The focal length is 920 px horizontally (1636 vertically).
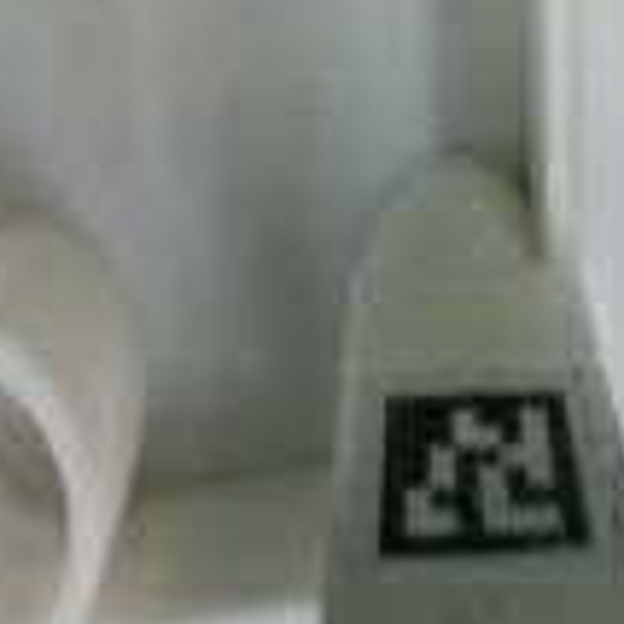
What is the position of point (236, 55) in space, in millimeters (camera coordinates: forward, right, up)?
(149, -12, 23)

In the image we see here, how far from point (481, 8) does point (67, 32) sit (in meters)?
0.065

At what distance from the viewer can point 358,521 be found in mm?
81

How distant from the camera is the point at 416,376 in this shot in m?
0.093

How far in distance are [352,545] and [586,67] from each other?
5.6 centimetres

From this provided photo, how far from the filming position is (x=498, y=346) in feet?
0.311

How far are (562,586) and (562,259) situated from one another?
5.1 cm

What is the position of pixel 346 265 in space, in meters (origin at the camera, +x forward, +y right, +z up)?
(0.154, 0.006, 0.004)

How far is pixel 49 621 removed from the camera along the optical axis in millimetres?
144

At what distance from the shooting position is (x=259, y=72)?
0.149m

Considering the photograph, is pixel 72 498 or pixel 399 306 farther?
pixel 72 498

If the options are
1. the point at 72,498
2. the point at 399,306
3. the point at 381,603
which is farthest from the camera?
the point at 72,498

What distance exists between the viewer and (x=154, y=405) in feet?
0.534

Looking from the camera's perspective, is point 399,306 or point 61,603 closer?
point 399,306

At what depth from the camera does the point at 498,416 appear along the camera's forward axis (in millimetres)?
88

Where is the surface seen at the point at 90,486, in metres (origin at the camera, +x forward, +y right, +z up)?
(0.139, -0.032, -0.014)

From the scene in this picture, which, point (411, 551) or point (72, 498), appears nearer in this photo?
point (411, 551)

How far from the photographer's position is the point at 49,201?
15.7 cm

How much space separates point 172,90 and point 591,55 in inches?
2.70

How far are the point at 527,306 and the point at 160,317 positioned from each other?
0.077 m

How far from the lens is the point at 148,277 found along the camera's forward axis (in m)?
0.158

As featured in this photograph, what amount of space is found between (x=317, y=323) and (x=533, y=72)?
0.044 m

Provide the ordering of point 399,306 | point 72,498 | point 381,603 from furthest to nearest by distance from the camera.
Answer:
point 72,498 > point 399,306 > point 381,603
